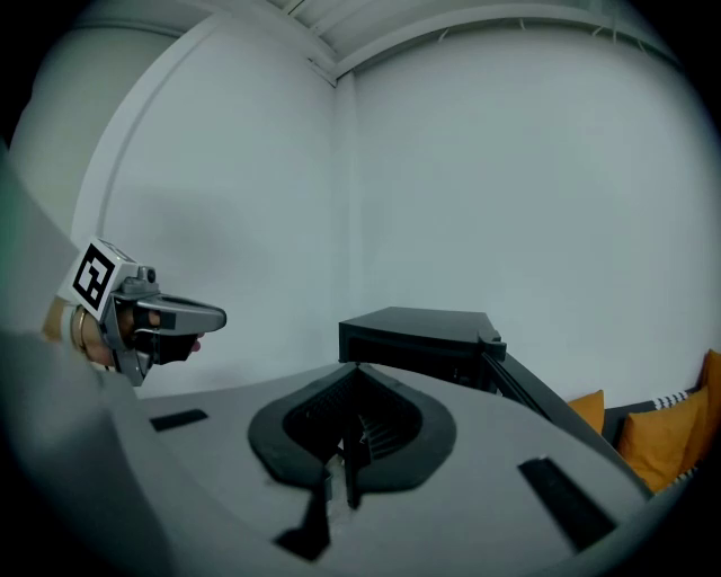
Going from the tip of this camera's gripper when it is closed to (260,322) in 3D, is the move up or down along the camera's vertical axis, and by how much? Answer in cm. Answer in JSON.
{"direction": "down", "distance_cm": 10.0}

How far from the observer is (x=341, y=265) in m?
0.827

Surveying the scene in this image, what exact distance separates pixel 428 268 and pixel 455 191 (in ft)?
1.077

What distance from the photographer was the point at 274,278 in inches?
25.66

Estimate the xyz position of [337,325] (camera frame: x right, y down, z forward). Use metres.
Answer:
(-0.113, 0.210, 0.847)

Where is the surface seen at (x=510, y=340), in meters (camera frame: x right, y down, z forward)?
(0.538, 0.203, 0.470)

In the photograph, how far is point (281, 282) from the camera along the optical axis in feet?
2.218

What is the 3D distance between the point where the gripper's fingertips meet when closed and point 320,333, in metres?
0.778

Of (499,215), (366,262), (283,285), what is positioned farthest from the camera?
(366,262)

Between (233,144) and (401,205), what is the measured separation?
2.421 feet

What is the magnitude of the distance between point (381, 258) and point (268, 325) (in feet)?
1.829

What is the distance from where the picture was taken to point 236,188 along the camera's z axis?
500 mm

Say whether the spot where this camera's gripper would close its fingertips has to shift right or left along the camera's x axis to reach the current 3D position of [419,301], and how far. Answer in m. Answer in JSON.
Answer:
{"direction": "right", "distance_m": 0.251}

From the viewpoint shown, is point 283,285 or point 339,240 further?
point 339,240

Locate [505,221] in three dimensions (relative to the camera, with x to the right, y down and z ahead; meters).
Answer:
(0.512, -0.220, 0.470)

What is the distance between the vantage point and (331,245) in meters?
0.865

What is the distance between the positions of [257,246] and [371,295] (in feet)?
1.744

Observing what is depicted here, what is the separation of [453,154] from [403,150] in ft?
0.771

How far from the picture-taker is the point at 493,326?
0.508 metres

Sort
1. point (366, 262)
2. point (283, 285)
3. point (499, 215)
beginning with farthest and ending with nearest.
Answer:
1. point (366, 262)
2. point (283, 285)
3. point (499, 215)

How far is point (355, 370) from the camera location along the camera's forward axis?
0.323ft

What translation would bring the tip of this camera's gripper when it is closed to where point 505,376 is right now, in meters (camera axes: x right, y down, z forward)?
(0.196, 0.068, 0.058)

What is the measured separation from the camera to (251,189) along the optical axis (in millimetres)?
550

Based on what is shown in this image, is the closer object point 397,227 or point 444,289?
point 444,289

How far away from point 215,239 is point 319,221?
0.494m

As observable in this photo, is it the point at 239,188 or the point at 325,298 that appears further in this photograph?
the point at 325,298

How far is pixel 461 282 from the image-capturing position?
575 millimetres
